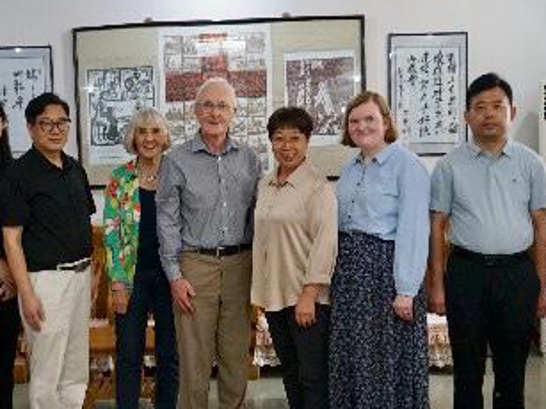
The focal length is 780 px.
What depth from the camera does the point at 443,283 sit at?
2.90 meters

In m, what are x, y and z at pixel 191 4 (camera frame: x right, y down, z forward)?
(-0.54, -1.32, 5.13)

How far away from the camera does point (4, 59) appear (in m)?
5.08

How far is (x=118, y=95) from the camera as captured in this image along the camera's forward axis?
5128 millimetres

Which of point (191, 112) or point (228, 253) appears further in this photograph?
point (191, 112)

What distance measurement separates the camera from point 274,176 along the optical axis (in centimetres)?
287

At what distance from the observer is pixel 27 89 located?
5.09m

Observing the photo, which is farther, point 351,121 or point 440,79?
point 440,79

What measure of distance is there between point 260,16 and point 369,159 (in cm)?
262

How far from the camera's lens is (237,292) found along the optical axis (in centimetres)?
296

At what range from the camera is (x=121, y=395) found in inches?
127

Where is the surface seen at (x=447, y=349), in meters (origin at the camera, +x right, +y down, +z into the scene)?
(0.97, 0.82, 4.46)

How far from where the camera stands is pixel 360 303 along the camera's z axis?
2.75m

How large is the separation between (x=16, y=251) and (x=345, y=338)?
4.08ft

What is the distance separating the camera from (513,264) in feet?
8.97

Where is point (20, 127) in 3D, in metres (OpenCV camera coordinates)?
(-1.71, -0.53, 5.12)

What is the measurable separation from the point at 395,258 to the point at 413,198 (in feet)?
0.70

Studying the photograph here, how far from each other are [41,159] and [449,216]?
152 centimetres

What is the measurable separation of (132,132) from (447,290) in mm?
1359

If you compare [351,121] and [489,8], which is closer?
[351,121]

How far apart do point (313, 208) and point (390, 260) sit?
0.32 m
